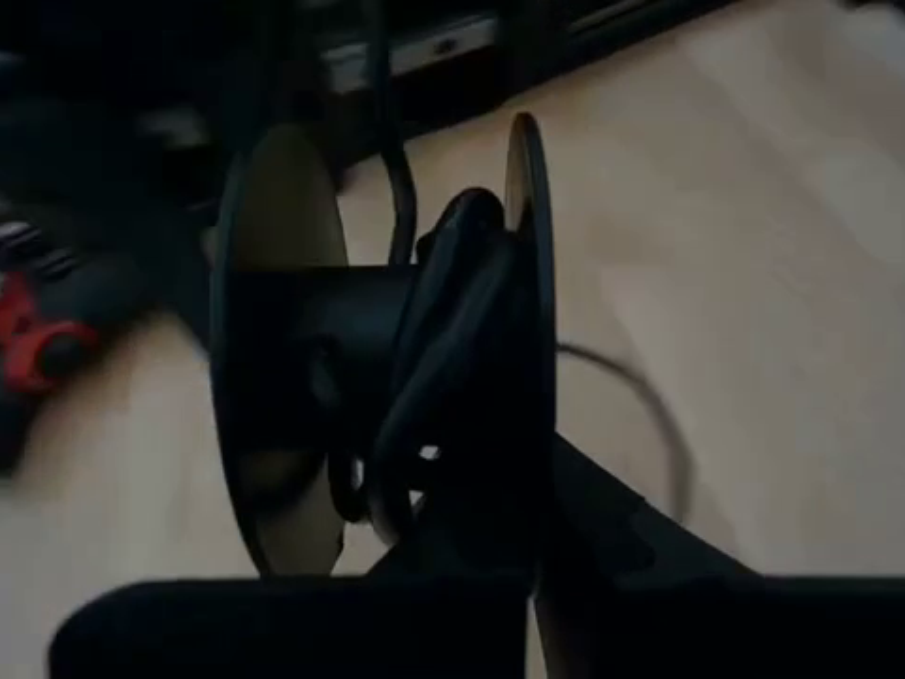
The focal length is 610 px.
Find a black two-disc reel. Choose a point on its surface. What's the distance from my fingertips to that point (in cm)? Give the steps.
Where the fingertips would meet: pixel (524, 451), depth ≈ 11.0 cm
Black two-disc reel: pixel (381, 364), depth ≈ 10.5 cm
Forward = object depth - fingertip depth = 10.5 - 11.0 = -0.5 cm
Right of the fingertips ≈ -2.5 cm
Down from the fingertips ≈ -1.6 cm
Straight-line distance = √(forward² + right² + down²) = √((-0.5)² + (-2.5)² + (-1.6)²) = 3.0 cm
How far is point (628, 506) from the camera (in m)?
0.073
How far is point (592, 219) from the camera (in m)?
0.370
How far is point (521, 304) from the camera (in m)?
0.099
